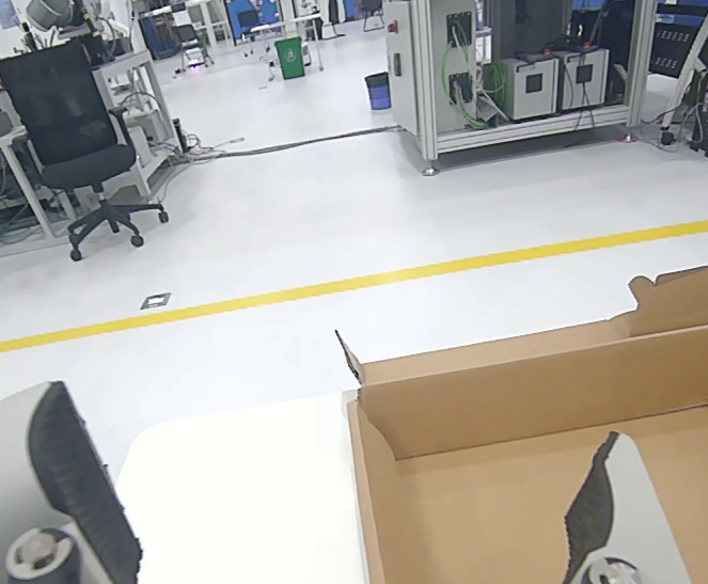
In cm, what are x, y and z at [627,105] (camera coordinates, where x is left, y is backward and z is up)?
(-153.9, -315.5, 104.2)

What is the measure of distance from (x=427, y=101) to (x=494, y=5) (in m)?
0.73

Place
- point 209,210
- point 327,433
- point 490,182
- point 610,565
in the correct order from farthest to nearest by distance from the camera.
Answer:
1. point 209,210
2. point 490,182
3. point 327,433
4. point 610,565

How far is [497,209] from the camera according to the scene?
102.44 inches

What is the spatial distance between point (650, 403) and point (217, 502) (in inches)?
13.84

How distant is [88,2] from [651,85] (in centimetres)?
383.8

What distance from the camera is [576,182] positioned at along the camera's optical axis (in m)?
2.75

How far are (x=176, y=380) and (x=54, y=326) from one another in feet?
3.04

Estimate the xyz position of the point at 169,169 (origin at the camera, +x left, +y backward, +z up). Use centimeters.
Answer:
(143.6, -417.1, 94.5)

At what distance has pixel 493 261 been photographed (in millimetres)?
2182

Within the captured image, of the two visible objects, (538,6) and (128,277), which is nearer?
(128,277)

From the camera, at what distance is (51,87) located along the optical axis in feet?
9.93

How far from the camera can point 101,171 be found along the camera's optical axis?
2930mm

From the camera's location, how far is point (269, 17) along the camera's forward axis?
662.8cm

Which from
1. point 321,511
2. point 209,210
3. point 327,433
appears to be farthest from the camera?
point 209,210

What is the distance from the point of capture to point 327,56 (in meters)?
6.44

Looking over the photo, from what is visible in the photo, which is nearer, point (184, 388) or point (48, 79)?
point (184, 388)

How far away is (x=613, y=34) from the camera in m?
3.22

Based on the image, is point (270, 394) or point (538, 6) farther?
point (538, 6)

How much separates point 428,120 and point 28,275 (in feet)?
7.96

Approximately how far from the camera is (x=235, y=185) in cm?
360.2

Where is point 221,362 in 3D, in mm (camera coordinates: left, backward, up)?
(482, -1841, -251)

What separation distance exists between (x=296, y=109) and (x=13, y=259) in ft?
9.16
